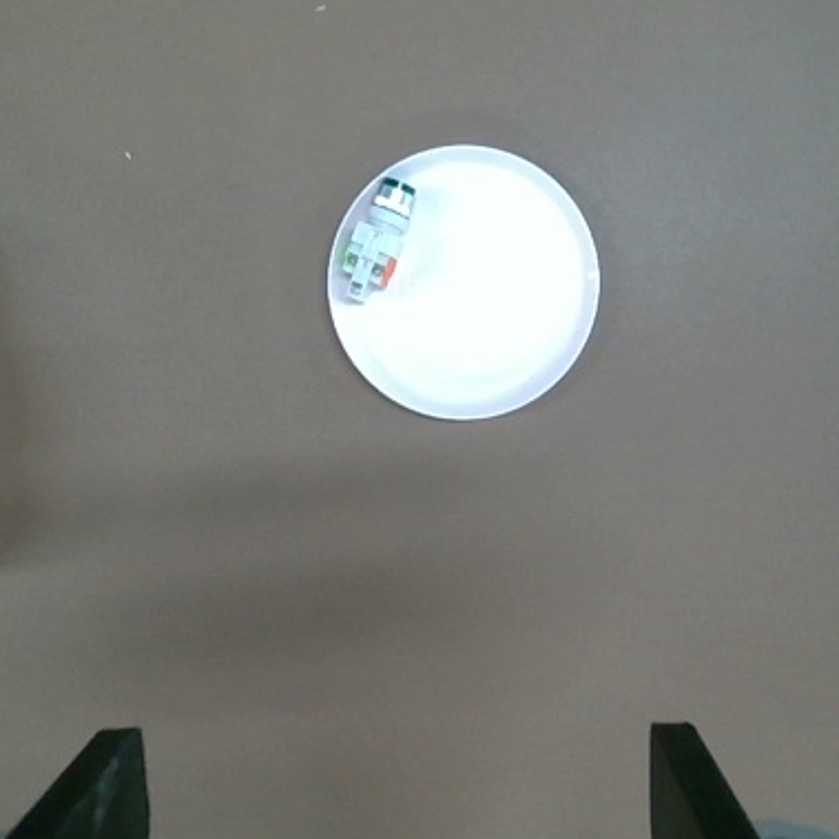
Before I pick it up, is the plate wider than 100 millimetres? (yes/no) Yes.
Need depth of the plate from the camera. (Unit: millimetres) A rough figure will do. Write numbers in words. Five hundred ninety-eight millimetres.
